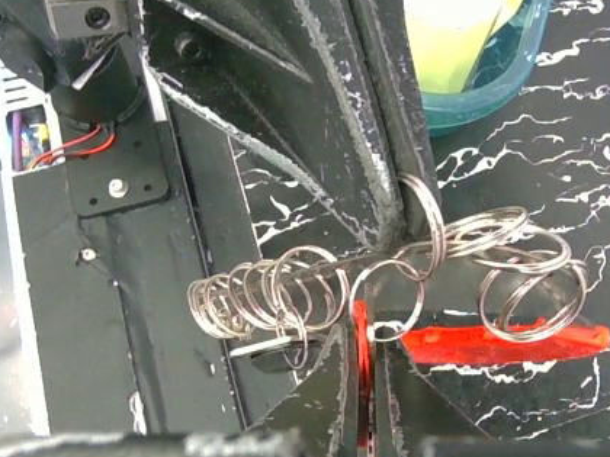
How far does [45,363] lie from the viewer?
401 millimetres

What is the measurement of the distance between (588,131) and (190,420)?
39.4cm

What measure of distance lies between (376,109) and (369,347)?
4.8 centimetres

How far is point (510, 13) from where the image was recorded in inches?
17.37

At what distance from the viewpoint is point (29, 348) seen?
0.407 metres

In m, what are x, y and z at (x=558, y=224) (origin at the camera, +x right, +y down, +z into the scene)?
(0.203, -0.004, 0.436)

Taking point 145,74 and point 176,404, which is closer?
point 176,404

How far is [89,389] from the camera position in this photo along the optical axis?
39.3cm

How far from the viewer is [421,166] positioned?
114 mm

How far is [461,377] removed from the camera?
15.36 inches

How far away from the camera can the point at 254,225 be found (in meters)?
0.442

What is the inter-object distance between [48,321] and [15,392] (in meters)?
0.051

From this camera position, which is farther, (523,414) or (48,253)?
(48,253)

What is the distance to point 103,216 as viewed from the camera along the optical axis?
444 mm

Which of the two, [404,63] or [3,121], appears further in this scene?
[3,121]

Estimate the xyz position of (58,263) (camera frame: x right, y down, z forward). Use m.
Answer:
(-0.175, 0.026, 0.429)

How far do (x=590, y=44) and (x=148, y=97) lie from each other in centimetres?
39.5
